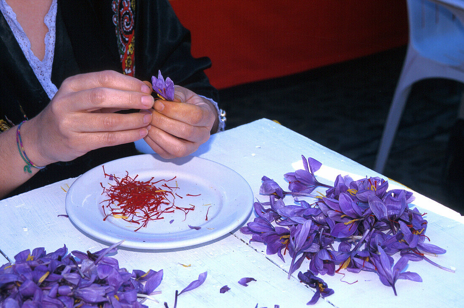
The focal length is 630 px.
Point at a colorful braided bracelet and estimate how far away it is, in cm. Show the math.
Pixel: (24, 152)
Endpoints: (17, 125), (31, 172)
Size in the image = √((31 − 17)² + (172 − 125)²) = 49 px
True size ≈ 6.8 cm
Depth = focal length × true size ÷ size in the image = 630 × 6.8 ÷ 49 = 87.4 cm
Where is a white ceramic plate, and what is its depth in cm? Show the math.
Pixel: (163, 232)
Endpoints: (66, 205), (252, 200)
Size in the image = √((252 − 66)² + (205 − 200)²) = 186 px
True size ≈ 23.6 cm
Depth = focal length × true size ÷ size in the image = 630 × 23.6 ÷ 186 = 79.9 cm
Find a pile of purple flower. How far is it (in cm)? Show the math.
Pixel: (342, 224)
Endpoints: (255, 211), (444, 250)
Size in the image = √((444 − 255)² + (250 − 211)²) = 193 px
True size ≈ 22.0 cm
Depth = focal length × true size ÷ size in the image = 630 × 22.0 ÷ 193 = 71.8 cm
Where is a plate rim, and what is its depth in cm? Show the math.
Pixel: (159, 244)
Endpoints: (65, 208), (253, 208)
Size in the image = 253 − 65 = 188 px
True size ≈ 21.6 cm
Depth = focal length × true size ÷ size in the image = 630 × 21.6 ÷ 188 = 72.4 cm
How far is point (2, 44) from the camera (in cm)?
103.2
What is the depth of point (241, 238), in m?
0.76
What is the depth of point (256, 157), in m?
0.96
